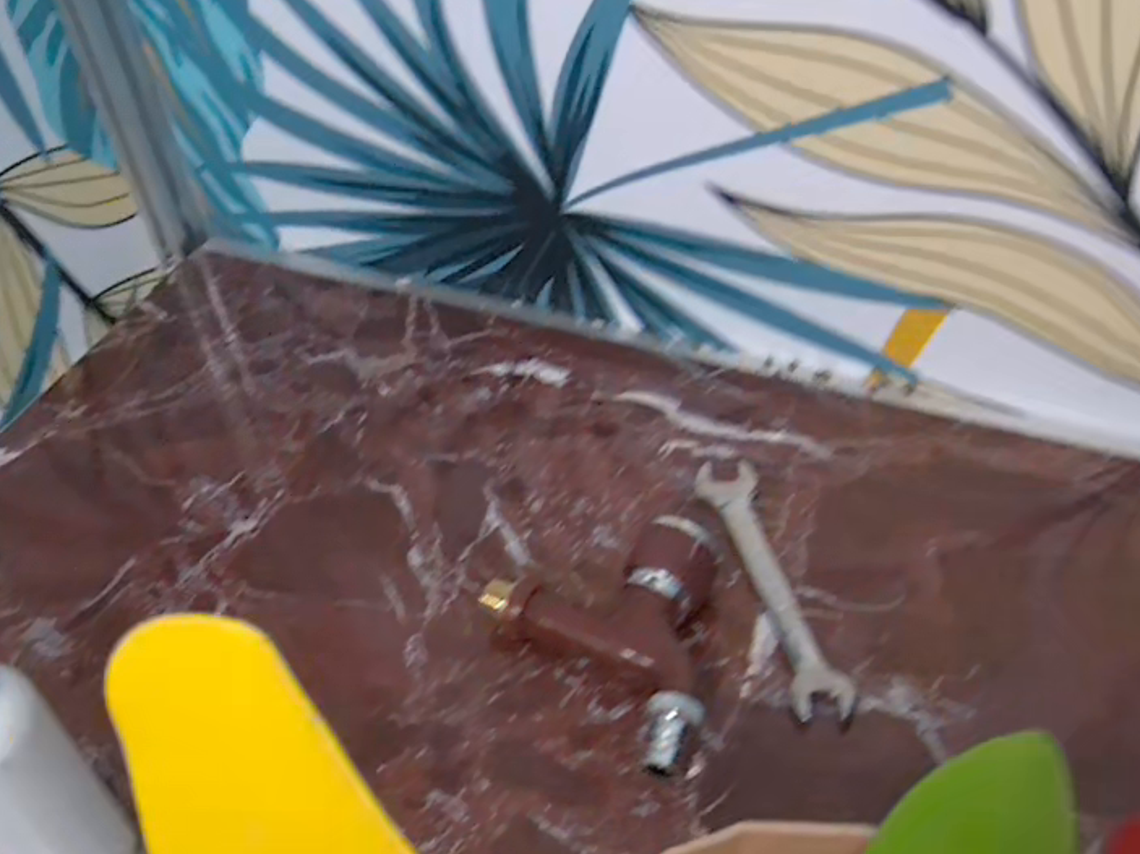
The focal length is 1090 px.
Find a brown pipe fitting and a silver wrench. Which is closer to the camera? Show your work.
Brown pipe fitting: at (634, 634), depth ≈ 46.6 cm
Silver wrench: at (720, 491), depth ≈ 53.3 cm
Depths: 46.6 < 53.3
Closer: brown pipe fitting
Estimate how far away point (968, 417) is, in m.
0.561
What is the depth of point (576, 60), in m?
0.572
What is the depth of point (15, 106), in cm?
68.7
